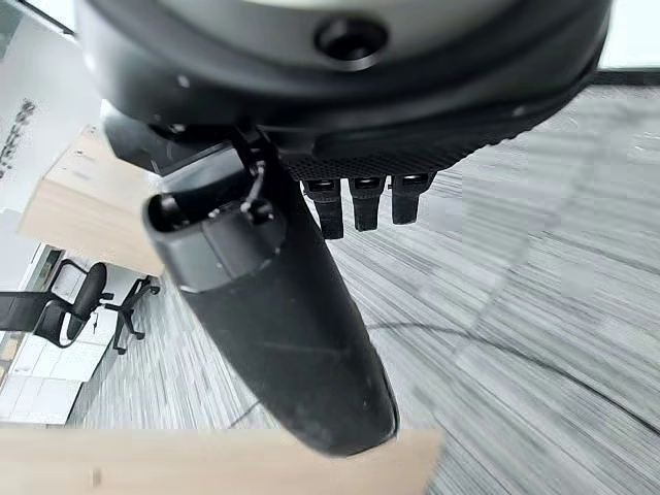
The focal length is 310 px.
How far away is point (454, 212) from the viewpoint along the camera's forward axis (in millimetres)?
799

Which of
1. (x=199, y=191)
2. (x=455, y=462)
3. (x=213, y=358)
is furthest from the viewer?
(x=213, y=358)

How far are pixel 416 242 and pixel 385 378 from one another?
2.563 feet

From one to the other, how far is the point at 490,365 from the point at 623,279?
0.27 metres

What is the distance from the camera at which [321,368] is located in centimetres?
7.7

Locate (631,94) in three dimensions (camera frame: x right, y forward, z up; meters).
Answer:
(0.619, 0.626, 0.333)

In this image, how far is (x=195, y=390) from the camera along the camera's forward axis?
1.32 meters

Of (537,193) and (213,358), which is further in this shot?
(213,358)

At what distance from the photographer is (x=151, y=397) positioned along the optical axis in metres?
1.59

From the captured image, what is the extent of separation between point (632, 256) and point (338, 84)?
71.7 centimetres

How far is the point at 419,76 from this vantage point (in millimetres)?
47

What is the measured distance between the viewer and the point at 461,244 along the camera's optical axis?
75.3 cm

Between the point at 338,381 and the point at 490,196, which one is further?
the point at 490,196

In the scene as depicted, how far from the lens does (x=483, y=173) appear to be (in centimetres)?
78.4

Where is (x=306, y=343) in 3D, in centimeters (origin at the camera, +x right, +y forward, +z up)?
(-0.5, 7.4, -2.0)

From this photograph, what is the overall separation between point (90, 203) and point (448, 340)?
204.2 centimetres

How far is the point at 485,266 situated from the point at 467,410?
30.2cm

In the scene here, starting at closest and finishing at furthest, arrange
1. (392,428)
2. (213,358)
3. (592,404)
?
(392,428)
(592,404)
(213,358)

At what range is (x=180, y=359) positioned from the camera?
59.71 inches

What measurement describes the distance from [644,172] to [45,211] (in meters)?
2.42

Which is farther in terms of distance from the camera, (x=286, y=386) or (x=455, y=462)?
(x=455, y=462)

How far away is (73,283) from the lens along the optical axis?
212.4 cm

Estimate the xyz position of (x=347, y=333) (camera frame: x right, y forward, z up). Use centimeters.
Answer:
(0.5, 7.8, -1.9)
